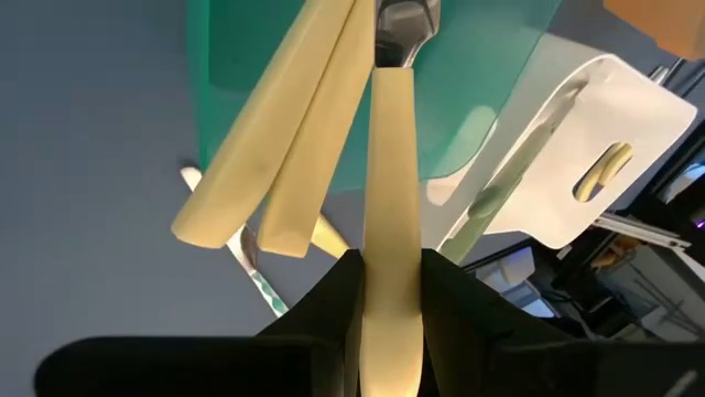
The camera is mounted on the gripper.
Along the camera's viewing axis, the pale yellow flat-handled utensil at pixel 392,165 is 10.0 centimeters out.
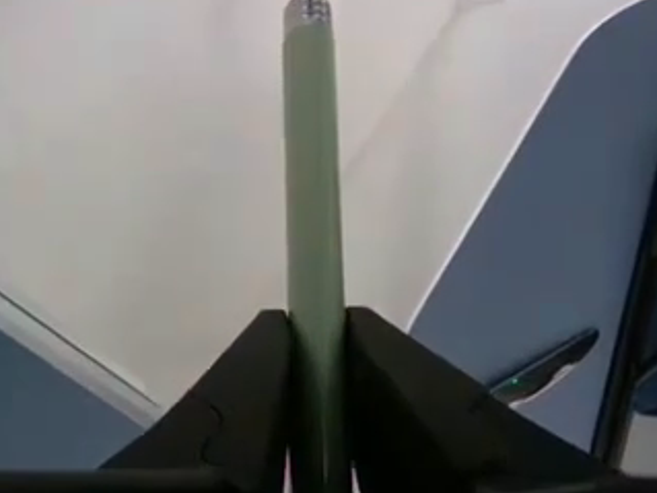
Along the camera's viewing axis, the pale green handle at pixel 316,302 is 9.7 centimeters out.
